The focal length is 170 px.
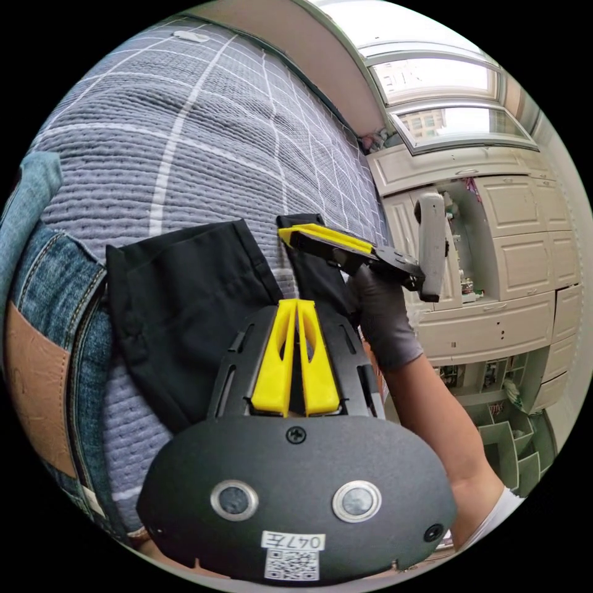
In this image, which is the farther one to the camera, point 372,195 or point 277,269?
point 372,195

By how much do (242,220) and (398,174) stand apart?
3.203 m

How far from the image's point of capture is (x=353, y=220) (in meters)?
1.280

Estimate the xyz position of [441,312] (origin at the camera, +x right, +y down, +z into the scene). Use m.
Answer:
(2.326, 0.158, 2.241)

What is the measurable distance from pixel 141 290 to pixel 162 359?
0.108 meters

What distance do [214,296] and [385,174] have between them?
3390 mm

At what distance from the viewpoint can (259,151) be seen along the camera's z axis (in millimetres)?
444

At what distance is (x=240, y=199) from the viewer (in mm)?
387

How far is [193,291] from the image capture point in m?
0.269

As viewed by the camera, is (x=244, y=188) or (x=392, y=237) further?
(x=392, y=237)

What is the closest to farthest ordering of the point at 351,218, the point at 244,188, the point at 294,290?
the point at 244,188
the point at 294,290
the point at 351,218

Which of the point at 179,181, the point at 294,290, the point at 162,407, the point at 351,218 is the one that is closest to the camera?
the point at 162,407

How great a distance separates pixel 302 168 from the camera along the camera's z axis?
68.3 cm

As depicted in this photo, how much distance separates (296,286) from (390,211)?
9.639ft

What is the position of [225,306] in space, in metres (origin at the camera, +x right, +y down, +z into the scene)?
(-0.140, 0.007, 0.324)

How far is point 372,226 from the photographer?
74.99 inches

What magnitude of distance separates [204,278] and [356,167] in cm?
250.2

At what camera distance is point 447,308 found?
218.8 centimetres

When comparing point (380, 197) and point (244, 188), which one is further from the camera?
point (380, 197)

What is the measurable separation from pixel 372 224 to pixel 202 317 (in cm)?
219.4

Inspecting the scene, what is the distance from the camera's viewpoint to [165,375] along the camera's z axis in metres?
0.206

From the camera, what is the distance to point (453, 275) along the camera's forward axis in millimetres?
2059

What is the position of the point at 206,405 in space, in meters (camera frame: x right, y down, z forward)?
(-0.161, 0.181, 0.251)
